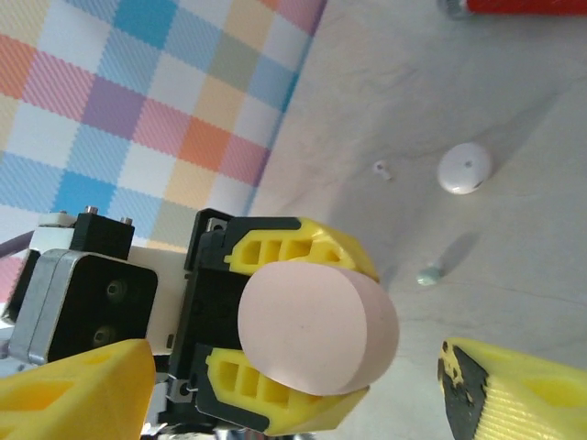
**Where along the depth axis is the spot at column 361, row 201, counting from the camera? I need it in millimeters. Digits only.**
470

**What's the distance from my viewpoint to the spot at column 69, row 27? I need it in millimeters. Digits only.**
588

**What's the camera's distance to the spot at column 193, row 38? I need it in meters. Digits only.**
0.678

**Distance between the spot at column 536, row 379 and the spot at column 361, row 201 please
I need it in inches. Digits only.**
16.1

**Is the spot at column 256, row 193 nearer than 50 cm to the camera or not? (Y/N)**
N.

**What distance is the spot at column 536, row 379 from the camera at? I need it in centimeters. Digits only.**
6.9

